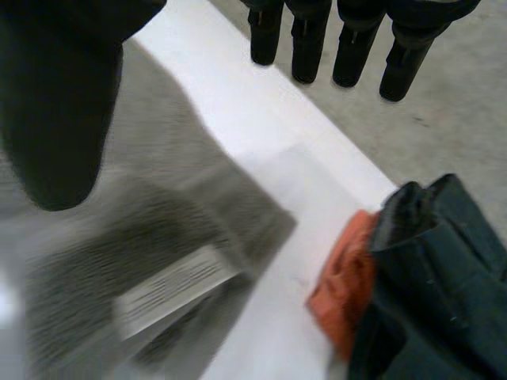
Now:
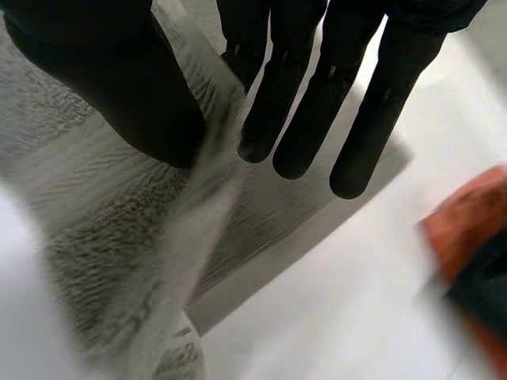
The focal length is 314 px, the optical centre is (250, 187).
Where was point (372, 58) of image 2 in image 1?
[225, 144]
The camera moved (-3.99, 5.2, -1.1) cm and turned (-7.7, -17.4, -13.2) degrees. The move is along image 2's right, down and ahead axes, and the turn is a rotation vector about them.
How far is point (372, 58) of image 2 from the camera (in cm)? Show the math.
Same point in image 1: (225, 144)
Lens distortion: small
Without the rotation = (225, 144) rotated by (7.7, 17.4, 13.2) degrees = (338, 105)
Disparity in y = 105 − 58 = 47 px
Pixels from centre = 105 − 187 = -82 px
Depth = (focal length × move down − pixels from centre × move ahead) / disparity = (314 × 5.2 − (-82) × (-1.1)) / 47 = (1632.8 − 90.2) / 47 = 1542.6 / 47 = 32.8 cm
